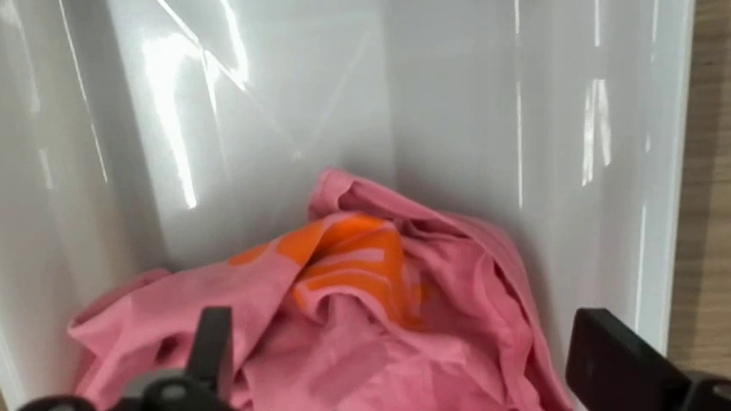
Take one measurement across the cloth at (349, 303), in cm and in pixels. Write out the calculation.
Real size ≈ 20.9 cm
Edge pixels: (105, 294), (536, 311)
Size in the image = sqrt((536 - 105)^2 + (311 - 294)^2) = 431 px
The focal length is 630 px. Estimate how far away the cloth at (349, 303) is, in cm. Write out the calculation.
Depth = focal length * real size / size in the image = 630 * 20.9 / 431 = 30.5 cm
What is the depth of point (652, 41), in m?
0.191
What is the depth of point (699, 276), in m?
0.304
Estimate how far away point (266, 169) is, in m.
0.332
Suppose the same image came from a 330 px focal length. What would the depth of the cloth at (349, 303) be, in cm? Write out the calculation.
Depth = focal length * real size / size in the image = 330 * 20.9 / 431 = 16.0 cm
